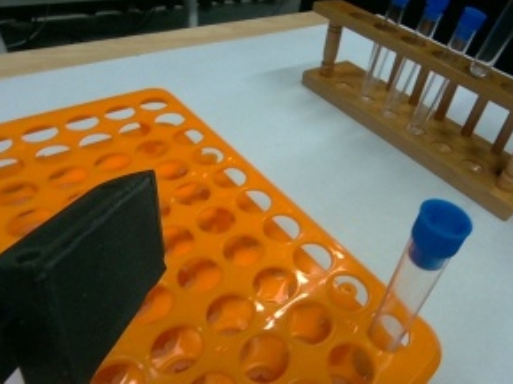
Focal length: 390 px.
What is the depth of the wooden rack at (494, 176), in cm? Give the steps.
Real size ~ 8.8 cm
Edges: (396, 145), (454, 54)
Size in the image = sqrt((454 - 396)**2 + (145 - 54)**2) = 108 px
Depth = focal length * real size / size in the image = 390 * 8.8 / 108 = 31.8 cm
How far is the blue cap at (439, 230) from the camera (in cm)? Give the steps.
Real size ~ 2.2 cm
Edges: (421, 267), (452, 206)
Size in the image = sqrt((452 - 421)**2 + (267 - 206)**2) = 68 px
Depth = focal length * real size / size in the image = 390 * 2.2 / 68 = 12.6 cm
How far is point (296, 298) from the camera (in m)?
0.159
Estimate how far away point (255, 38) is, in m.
0.492
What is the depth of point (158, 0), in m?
2.092
